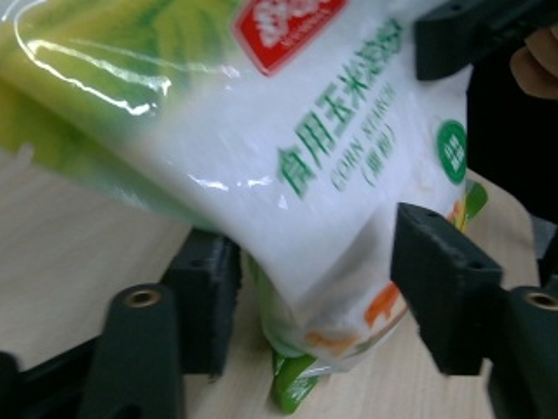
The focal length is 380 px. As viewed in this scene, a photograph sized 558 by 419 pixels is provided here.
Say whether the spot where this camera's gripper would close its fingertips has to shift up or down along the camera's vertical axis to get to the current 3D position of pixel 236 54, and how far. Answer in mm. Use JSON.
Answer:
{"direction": "up", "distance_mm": 45}

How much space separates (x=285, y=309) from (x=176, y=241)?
0.267 feet

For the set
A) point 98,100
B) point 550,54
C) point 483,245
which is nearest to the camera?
point 98,100

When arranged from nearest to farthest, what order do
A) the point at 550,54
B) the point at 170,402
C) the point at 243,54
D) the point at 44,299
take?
the point at 170,402 → the point at 243,54 → the point at 44,299 → the point at 550,54

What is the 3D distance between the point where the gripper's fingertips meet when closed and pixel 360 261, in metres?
0.017

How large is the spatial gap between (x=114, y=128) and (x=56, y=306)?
0.354ft

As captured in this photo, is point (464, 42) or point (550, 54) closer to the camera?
point (464, 42)

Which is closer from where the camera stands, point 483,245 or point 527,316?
point 527,316

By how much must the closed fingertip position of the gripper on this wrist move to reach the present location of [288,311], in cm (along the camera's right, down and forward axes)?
(-0.8, 2.4, 0.2)

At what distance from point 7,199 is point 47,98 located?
127mm

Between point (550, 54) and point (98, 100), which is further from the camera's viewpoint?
point (550, 54)

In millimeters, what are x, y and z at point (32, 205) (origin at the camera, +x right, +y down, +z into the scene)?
(-107, -2, 165)

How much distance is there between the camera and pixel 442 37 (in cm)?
11.7

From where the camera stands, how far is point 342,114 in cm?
11.2

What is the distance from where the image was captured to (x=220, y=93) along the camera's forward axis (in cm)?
7.9

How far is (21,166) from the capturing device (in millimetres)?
175

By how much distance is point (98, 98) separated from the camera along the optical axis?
2.59 inches

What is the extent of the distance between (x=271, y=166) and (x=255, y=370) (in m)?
0.096

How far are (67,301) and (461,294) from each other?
0.461 ft

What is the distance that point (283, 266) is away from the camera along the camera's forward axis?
0.347 feet

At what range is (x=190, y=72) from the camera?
8.1 centimetres

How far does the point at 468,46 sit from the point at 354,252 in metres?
0.075

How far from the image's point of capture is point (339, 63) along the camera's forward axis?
0.111 metres

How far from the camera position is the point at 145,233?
0.579 ft

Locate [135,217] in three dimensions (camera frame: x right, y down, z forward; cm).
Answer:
(-6.8, 0.4, 17.9)

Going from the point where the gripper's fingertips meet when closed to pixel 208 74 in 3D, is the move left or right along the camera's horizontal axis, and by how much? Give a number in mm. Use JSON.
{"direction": "left", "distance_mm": 26}

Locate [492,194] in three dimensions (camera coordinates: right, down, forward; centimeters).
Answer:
(17.4, -1.2, 30.5)
